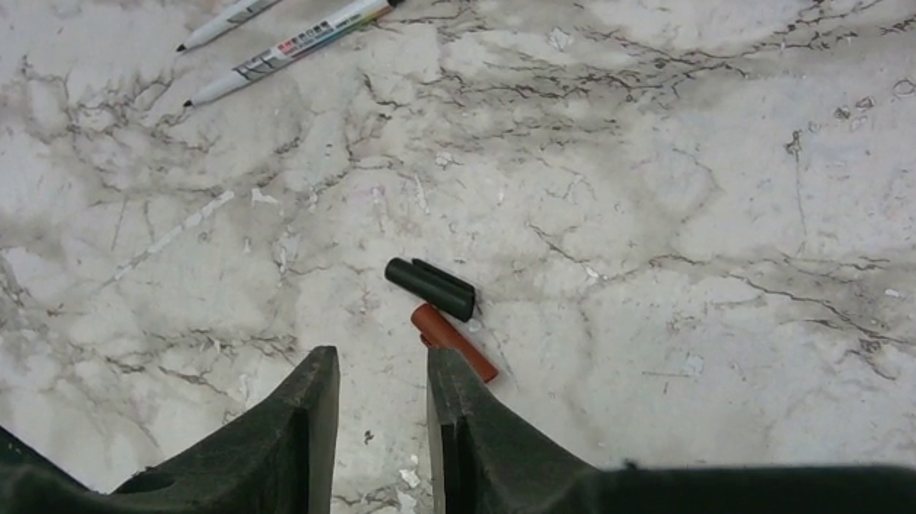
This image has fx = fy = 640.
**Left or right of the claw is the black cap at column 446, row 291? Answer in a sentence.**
The answer is right.

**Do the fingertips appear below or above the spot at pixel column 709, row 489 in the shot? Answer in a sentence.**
The fingertips appear above the spot at pixel column 709, row 489 in the shot.

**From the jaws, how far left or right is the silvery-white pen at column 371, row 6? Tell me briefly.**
Best guess: 1.0 cm to the left.

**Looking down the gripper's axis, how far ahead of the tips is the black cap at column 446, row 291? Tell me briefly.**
Around 7.7 cm to go.

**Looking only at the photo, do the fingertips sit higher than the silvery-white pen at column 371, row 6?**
No.

